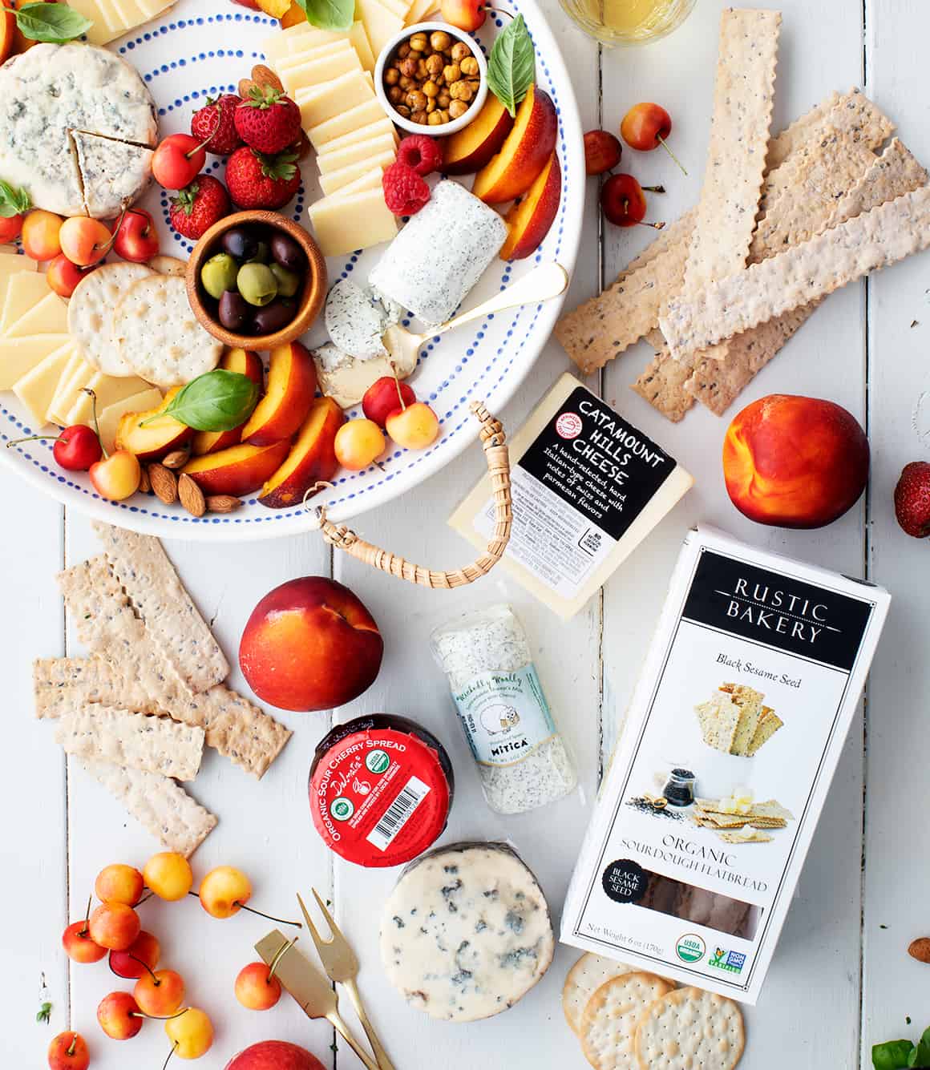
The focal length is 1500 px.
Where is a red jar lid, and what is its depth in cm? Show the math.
Pixel: (380, 789)
Endpoints: (371, 866), (389, 714)
Span in pixels = √((389 − 371)² + (866 − 714)²) = 153 px
True span ≈ 7.2 cm
Distance = focal length × true span / span in pixels = 1500 × 7.2 / 153 = 70.6 cm
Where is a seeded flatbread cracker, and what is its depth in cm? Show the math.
Pixel: (163, 606)
Endpoints: (108, 524), (215, 683)
Span in pixels = √((215 − 108)² + (683 − 524)²) = 192 px
True span ≈ 9.6 cm
Distance = focal length × true span / span in pixels = 1500 × 9.6 / 192 = 75.0 cm
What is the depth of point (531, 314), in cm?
70.3
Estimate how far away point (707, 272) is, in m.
0.717
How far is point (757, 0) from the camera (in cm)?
72.6
